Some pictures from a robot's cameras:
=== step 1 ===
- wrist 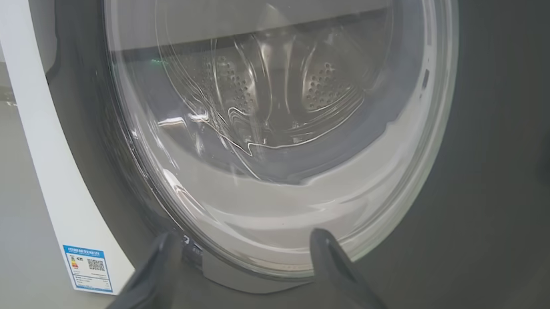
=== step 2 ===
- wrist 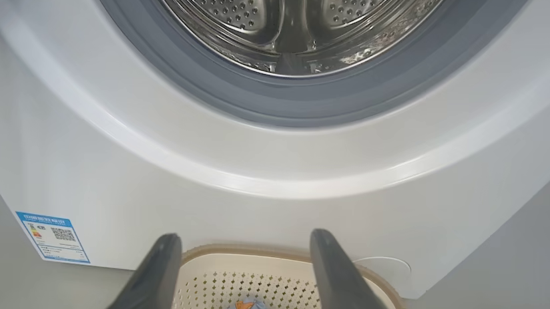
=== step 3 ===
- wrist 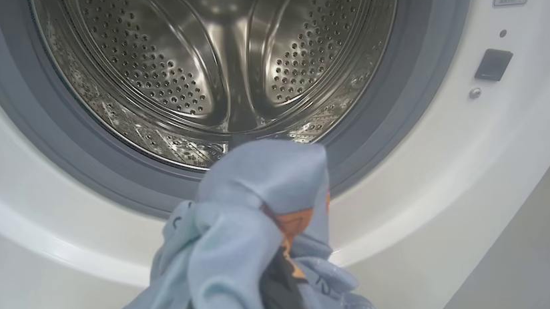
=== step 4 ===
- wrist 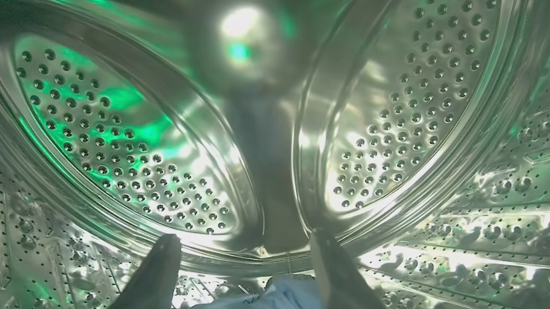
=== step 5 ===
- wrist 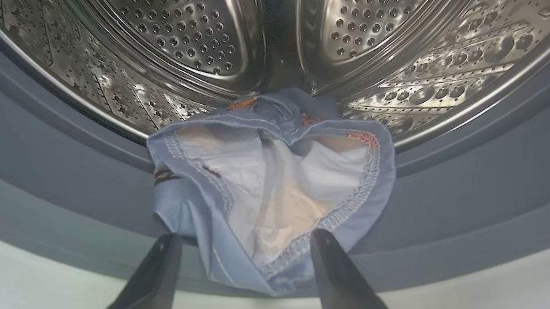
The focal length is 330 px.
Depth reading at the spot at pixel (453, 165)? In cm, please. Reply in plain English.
Close to 15.2 cm.

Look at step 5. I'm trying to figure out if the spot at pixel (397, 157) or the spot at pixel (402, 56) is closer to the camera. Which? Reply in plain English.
It looks like the spot at pixel (397, 157) is nearer.

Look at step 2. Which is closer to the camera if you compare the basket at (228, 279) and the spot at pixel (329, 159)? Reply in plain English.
Pretty sure it's the spot at pixel (329, 159).

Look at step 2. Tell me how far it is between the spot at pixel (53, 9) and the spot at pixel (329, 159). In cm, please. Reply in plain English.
Estimated: 26.2 cm.

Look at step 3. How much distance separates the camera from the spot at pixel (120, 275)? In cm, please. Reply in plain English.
Close to 29.8 cm.

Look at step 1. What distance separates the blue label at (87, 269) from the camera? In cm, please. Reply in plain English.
It's 50.1 cm away.

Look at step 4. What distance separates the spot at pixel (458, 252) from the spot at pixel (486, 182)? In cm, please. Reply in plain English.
Roughly 6.3 cm.

